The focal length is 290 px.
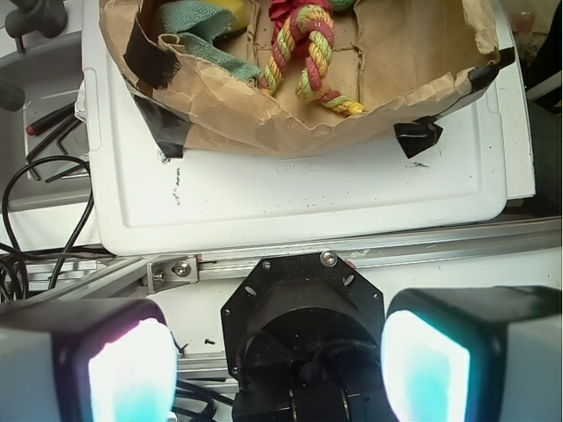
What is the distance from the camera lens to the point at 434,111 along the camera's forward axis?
0.535 feet

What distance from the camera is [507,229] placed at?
0.929ft

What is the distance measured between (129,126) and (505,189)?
0.391 meters

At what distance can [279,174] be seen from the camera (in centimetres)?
28.7

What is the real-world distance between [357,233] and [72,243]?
0.301 m

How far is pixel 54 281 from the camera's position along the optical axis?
29.0cm

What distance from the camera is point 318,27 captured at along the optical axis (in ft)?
0.658

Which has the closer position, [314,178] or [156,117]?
[156,117]

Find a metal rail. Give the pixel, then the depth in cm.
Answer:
(353, 250), 28.6 cm

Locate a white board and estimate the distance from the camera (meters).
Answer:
[309, 193], 0.286 meters

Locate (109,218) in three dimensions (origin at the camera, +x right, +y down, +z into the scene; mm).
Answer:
(-161, 4, 292)

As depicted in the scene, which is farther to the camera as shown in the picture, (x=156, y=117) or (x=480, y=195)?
(x=480, y=195)

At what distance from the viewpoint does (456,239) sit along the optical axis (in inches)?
11.22

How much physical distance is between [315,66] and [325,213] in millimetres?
134

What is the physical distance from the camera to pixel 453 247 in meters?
0.285

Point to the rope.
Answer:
(317, 54)

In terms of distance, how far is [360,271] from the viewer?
288 millimetres

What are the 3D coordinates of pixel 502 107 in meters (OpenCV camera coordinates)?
(0.250, -0.114, 0.286)

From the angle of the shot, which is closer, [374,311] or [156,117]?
[156,117]

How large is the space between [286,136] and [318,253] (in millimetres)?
140
